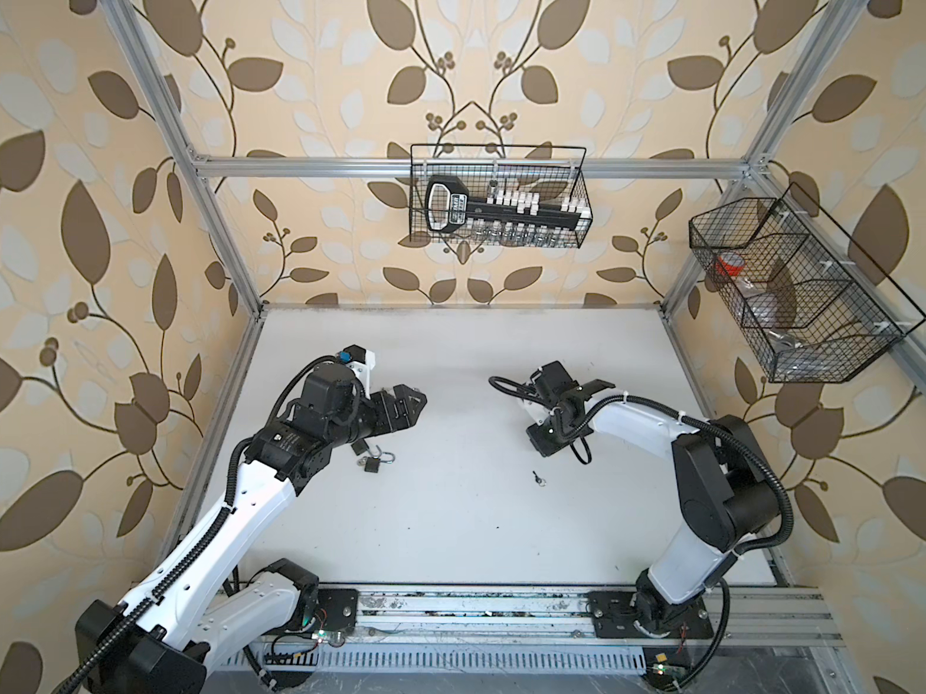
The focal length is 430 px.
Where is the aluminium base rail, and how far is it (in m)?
(437, 615), 0.761 m
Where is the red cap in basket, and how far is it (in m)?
(727, 261), 0.891 m
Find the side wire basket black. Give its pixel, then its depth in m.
(812, 307), 0.743 m
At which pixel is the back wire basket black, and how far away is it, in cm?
(461, 196), 84.0 cm
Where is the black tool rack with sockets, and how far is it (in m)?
(510, 216), 0.845 m
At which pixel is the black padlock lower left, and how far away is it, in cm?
(372, 465), 92.5 cm
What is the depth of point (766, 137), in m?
0.870
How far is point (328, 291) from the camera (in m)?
1.240
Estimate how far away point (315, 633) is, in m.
0.728
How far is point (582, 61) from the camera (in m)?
0.794
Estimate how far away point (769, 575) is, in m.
0.793
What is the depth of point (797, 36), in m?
0.766
